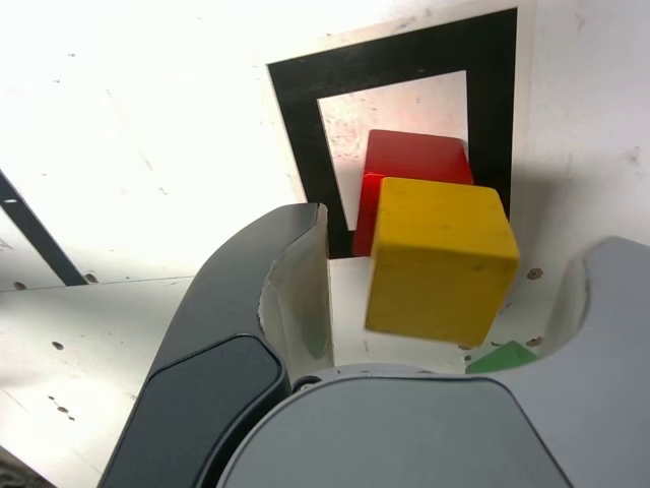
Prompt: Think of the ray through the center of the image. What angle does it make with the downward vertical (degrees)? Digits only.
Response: 38

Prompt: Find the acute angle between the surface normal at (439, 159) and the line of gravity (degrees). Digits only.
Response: 88

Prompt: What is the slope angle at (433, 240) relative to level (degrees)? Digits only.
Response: 85

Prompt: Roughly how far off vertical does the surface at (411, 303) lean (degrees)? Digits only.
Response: 87

